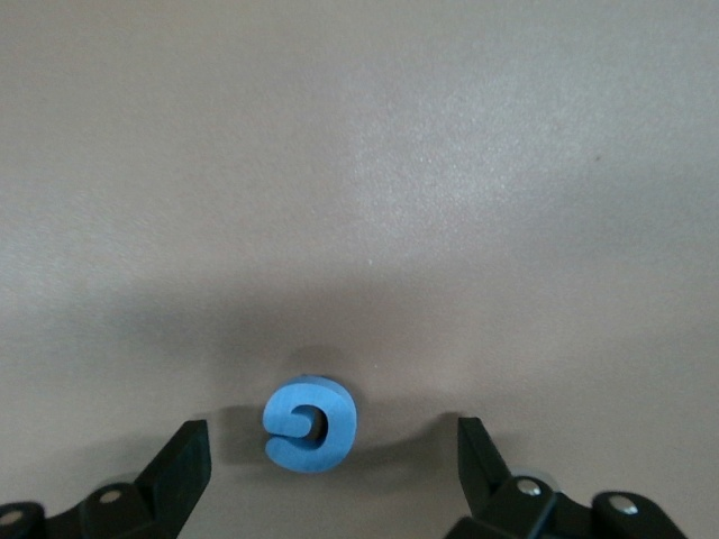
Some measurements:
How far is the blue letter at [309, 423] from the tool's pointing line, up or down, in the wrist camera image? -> up 1.0 cm
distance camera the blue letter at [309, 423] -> 14.7 cm
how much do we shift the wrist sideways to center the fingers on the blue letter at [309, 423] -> left 0.7 cm
